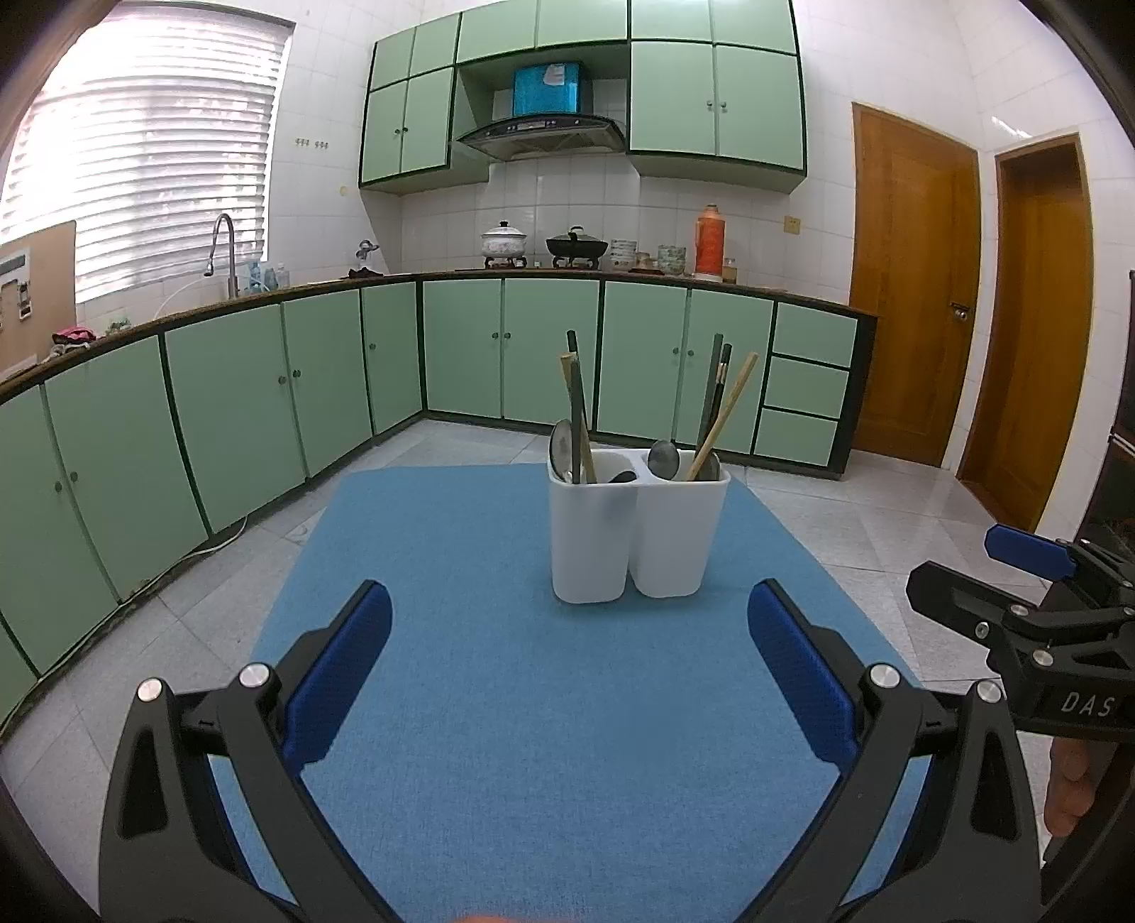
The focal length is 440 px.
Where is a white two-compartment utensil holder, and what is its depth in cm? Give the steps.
Pixel: (593, 517)
Edge pixels: (550, 528), (635, 524)
Size in the image = sqrt((635 - 550)^2 + (528 - 524)^2) = 85 px
True size: about 6.9 cm
Depth = focal length * true size / size in the image = 440 * 6.9 / 85 = 35.7 cm
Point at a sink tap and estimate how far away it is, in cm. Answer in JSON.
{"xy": [230, 251], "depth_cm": 122.0}
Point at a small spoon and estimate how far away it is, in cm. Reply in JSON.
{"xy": [664, 459], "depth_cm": 36.0}
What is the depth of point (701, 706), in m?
0.278
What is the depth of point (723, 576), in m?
0.420
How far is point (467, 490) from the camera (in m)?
0.557
